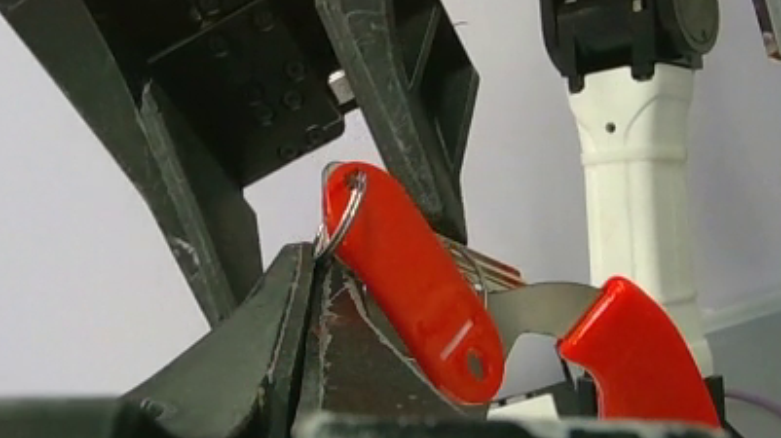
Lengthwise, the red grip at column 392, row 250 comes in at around 49 mm.
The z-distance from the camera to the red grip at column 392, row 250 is 133 mm.
